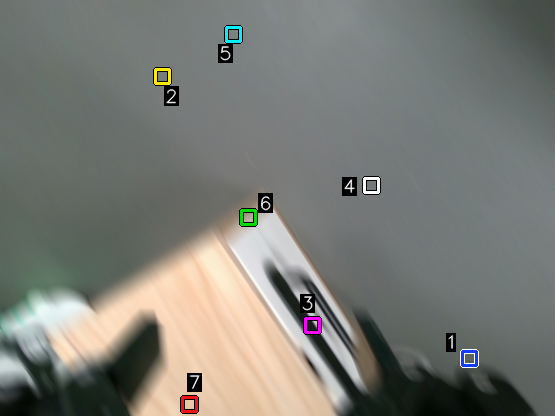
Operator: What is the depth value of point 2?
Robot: Depth: 49.9 cm.
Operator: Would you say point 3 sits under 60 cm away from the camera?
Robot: Yes.
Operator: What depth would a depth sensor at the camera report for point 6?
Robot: Depth: 40.0 cm.
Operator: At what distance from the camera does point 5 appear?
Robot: 46.4 cm from the camera.
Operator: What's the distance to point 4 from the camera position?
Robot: Depth: 47.8 cm.
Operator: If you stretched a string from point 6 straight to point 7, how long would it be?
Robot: 21.5 cm or so.
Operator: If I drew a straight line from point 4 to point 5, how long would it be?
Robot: I'd say 28.7 cm.
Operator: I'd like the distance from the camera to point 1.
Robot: It's 51.0 cm away.
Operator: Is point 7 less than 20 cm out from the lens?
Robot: No.
